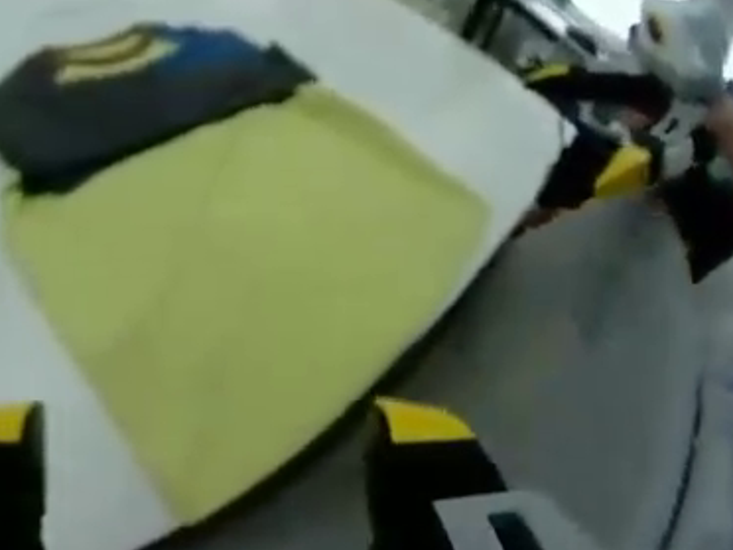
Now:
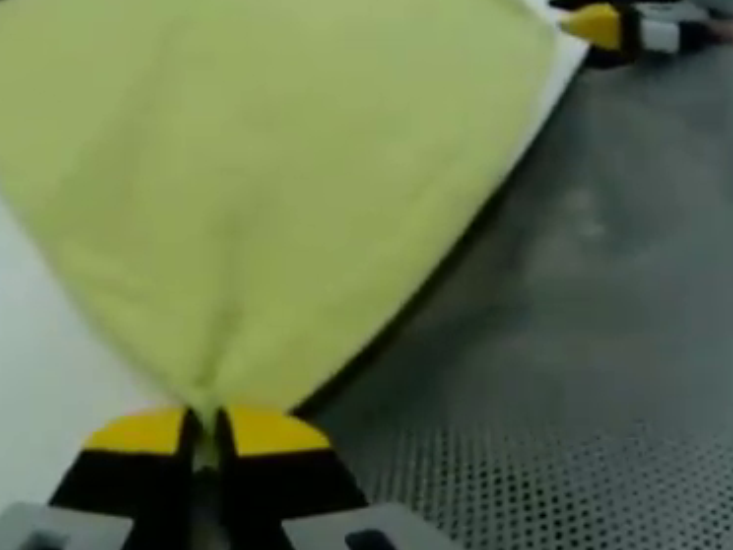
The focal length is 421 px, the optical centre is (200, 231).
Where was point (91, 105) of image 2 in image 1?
[130, 298]
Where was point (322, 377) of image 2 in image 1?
[276, 480]
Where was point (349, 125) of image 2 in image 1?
[304, 316]
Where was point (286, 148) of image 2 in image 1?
[259, 334]
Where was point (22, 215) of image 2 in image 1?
[83, 368]
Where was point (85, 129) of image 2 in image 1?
[126, 315]
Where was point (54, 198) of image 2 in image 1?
[105, 359]
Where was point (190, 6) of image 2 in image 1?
[198, 225]
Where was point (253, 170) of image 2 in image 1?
[236, 349]
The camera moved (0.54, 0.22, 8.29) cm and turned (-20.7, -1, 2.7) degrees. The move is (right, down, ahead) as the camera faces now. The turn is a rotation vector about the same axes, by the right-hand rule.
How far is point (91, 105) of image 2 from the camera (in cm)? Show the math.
Match in image 1: (130, 298)
Lens distortion: too large to triangulate
Estimated depth ≈ 15.2 cm
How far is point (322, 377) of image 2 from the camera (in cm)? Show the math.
Match in image 1: (276, 480)
Lens distortion: too large to triangulate
Estimated depth ≈ 12.7 cm
